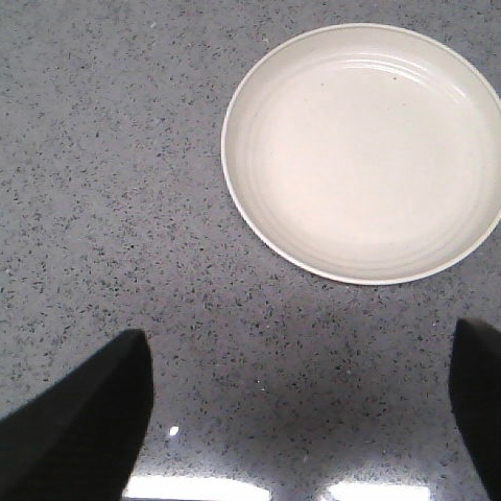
Q: Which way, and how far, should the hand shift sideways to be centered on the white plate near (x=368, y=146) in millimetres? No need to be exact. Don't use digits.
A: fifty-three millimetres right
